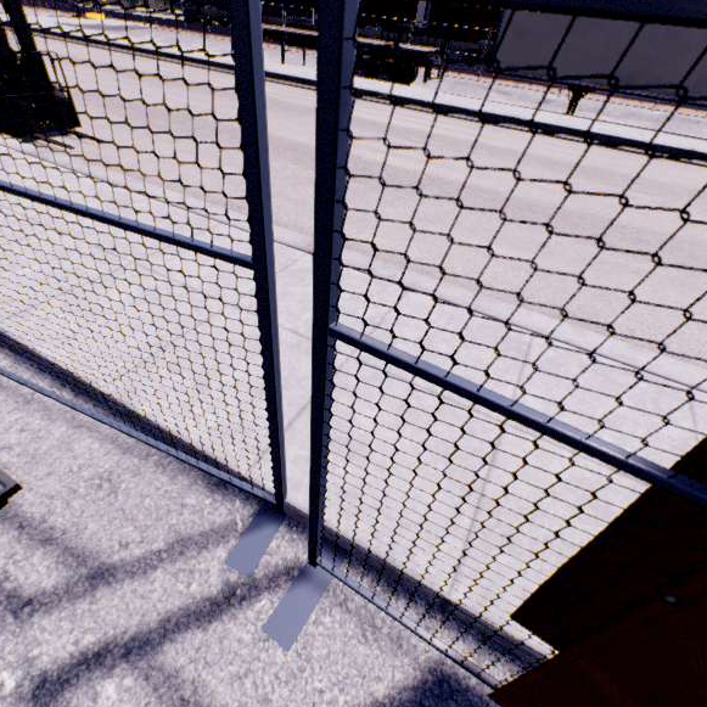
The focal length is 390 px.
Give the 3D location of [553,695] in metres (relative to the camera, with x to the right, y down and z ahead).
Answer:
(0.61, 1.04, 1.19)

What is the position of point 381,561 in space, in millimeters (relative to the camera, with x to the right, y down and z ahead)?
(145, 1071, 2007)

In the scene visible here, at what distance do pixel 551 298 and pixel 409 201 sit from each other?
3.15 meters

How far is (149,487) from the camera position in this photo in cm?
232

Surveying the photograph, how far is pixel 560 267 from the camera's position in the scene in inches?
206

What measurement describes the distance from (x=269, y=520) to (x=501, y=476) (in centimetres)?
142

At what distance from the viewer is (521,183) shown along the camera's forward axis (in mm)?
7988

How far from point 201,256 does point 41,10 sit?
46.5 metres

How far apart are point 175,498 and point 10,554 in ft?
2.57

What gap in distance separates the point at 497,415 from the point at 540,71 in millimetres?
17310

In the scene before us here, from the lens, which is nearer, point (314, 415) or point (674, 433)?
point (314, 415)

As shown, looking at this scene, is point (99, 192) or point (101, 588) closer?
point (101, 588)

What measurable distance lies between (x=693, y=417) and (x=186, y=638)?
361 centimetres

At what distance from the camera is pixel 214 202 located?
5888mm

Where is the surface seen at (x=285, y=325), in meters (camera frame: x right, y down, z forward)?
(-0.58, -0.24, 3.36)

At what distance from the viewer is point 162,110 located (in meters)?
10.1

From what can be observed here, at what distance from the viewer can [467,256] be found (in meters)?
5.25

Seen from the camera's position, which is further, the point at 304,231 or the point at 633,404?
the point at 304,231

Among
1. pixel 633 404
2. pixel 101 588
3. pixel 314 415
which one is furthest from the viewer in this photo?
pixel 633 404

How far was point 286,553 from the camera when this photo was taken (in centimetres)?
211

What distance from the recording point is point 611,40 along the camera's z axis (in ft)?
43.4

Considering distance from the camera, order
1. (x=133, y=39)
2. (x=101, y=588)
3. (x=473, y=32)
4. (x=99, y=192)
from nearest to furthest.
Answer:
(x=101, y=588) < (x=99, y=192) < (x=133, y=39) < (x=473, y=32)

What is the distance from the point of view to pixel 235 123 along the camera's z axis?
9.70 metres
